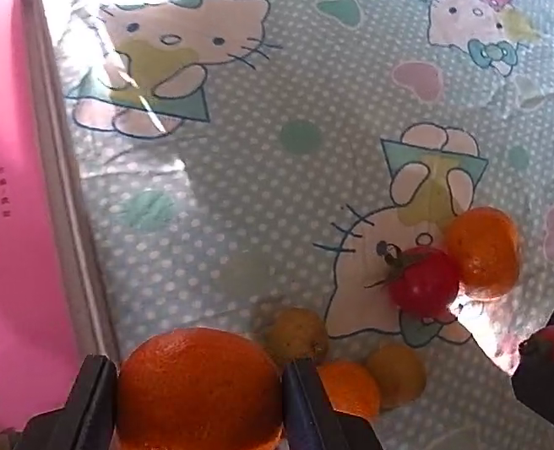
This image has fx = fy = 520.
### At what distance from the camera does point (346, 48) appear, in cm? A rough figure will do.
28

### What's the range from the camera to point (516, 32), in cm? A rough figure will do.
33

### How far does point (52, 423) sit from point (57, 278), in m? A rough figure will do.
0.11

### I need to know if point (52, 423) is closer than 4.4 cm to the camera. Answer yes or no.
No

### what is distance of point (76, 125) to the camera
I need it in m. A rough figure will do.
0.22

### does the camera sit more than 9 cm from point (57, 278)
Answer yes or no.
Yes

